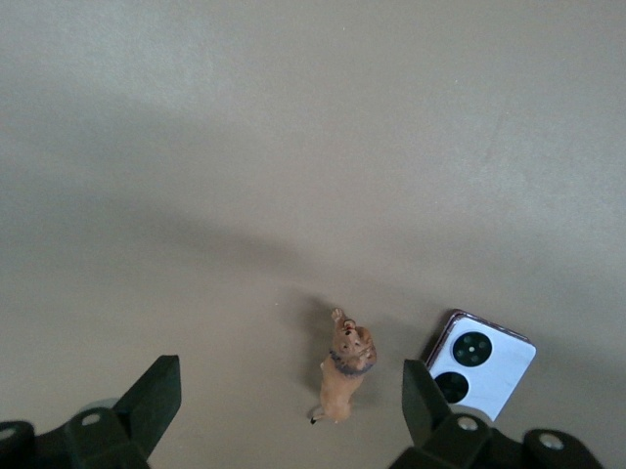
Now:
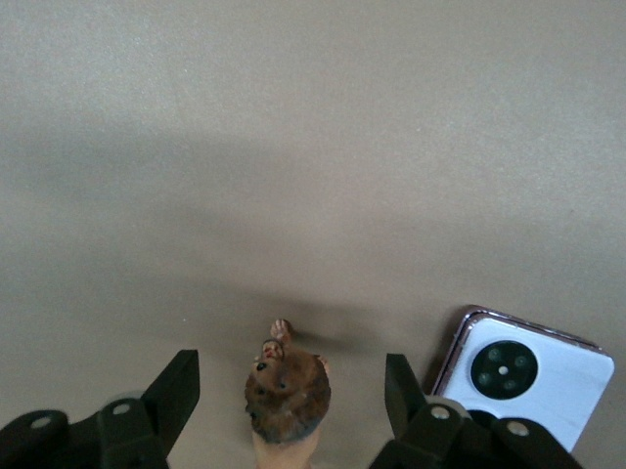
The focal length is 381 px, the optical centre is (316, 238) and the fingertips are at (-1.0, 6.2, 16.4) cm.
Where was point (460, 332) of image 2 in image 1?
[448, 325]
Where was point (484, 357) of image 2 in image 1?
[461, 340]
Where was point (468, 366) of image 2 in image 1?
[451, 345]
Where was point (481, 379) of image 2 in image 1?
[458, 353]
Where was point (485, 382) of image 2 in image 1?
[460, 355]
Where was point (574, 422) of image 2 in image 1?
[510, 383]
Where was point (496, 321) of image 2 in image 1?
[470, 320]
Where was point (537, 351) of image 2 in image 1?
[492, 339]
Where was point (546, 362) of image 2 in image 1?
[497, 347]
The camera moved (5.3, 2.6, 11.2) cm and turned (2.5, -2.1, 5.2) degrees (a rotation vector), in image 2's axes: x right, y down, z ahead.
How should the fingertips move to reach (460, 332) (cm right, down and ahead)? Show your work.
In image 1: (448, 325)
Lens distortion: small
With the camera's turn undone = (448, 325) rotated by (-2.5, 2.1, -5.2) degrees = (474, 331)
Shift in x = 474 - 460 = 14 px
Pixels from centre = 474 - 316 = 158 px
Depth = (focal length * move right - pixels from centre * move ahead) / shift = (381 * 5.3 - 158 * 11.2) / 14 = (2019.3 - 1769.6) / 14 = 249.7 / 14 = 17.8 cm
Right of the camera = (x - centre x) * depth / focal length = (460 - 316) * 17.8 / 381 = 6.7 cm
Down from the camera = (y - centre y) * depth / focal length = (332 - 238) * 17.8 / 381 = 4.4 cm
Offset = (right, down, depth) - fingertips = (6.7, 4.4, 17.8) - (-1.0, 6.2, 16.4) = (7.7, -1.8, 1.4) cm
Is that point where the fingertips would close? no
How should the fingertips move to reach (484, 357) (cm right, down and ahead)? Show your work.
In image 1: (461, 340)
Lens distortion: small
With the camera's turn undone = (461, 340) rotated by (-2.5, 2.1, -5.2) degrees = (489, 345)
Shift in y = 345 - 357 = -12 px
Pixels from centre = 345 - 238 = 107 px
Depth = (focal length * move down - pixels from centre * move ahead) / shift = (381 * 2.6 - 107 * 11.2) / (-12) = (990.6 - 1198.4) / (-12) = -207.8 / (-12) = 17.3 cm
Right of the camera = (x - centre x) * depth / focal length = (484 - 316) * 17.3 / 381 = 7.6 cm
Down from the camera = (y - centre y) * depth / focal length = (357 - 238) * 17.3 / 381 = 5.4 cm
Offset = (right, down, depth) - fingertips = (7.6, 5.4, 17.3) - (-1.0, 6.2, 16.4) = (8.6, -0.8, 0.9) cm
Is that point where the fingertips would close? no
